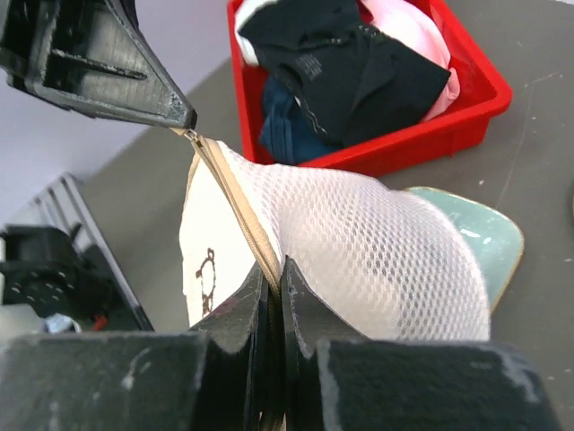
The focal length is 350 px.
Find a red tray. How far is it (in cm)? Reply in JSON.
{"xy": [459, 129], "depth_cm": 37.5}
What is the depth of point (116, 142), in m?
0.679
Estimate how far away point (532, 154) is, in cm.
39.0
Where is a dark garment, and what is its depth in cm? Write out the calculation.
Pixel: (363, 87)
Edge pixels: (303, 111), (368, 25)
Size in pixels = √((368 − 303)² + (111 − 25)²) = 108 px
Real size ≈ 12.1 cm
Depth = focal length × real size ÷ size in pixels = 350 × 12.1 ÷ 108 = 39.2 cm
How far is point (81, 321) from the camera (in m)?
0.451
